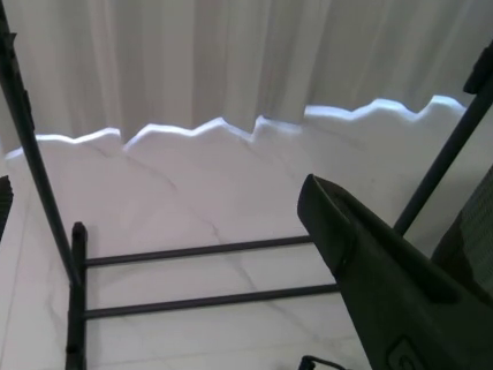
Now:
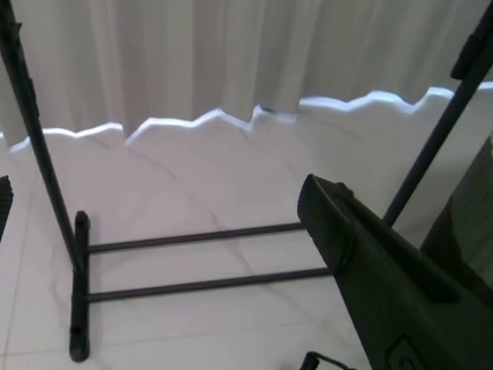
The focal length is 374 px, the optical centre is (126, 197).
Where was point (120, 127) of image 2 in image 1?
[118, 133]
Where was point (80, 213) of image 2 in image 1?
[77, 224]
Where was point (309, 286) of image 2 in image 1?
[315, 303]
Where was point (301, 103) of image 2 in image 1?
[306, 112]
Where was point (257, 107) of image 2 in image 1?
[260, 117]
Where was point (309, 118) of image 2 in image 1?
[314, 128]
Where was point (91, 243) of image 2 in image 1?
[88, 256]
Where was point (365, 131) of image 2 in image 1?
[369, 141]
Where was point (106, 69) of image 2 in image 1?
[105, 76]
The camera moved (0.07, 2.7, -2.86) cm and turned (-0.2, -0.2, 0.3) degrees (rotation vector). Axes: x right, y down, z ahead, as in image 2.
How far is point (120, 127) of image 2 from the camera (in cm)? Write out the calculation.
In image 1: (118, 133)
Lens distortion: small
With the camera's turn undone = (118, 133) rotated by (0.2, 0.2, -0.3) degrees = (119, 132)
Disparity in y = 132 - 127 = 5 px, too small to triangulate
Estimated depth: about 134.2 cm
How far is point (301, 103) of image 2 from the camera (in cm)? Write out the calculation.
In image 1: (306, 112)
Lens distortion: small
With the camera's turn undone = (306, 112) rotated by (0.2, 0.2, -0.3) degrees = (307, 110)
Disparity in y = 110 - 103 = 7 px, too small to triangulate
Estimated depth: about 134.1 cm
